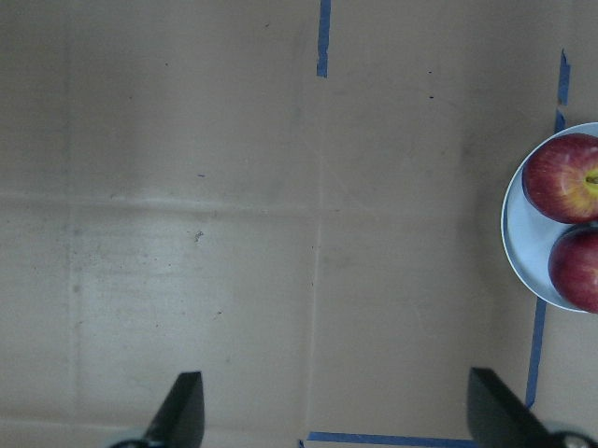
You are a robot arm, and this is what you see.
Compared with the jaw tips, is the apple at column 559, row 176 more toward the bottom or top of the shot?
top

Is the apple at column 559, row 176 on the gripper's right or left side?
right

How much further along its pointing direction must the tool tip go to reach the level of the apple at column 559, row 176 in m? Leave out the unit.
0.208

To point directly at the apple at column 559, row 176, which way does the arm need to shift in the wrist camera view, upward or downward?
up

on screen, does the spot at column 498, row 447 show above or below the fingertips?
below

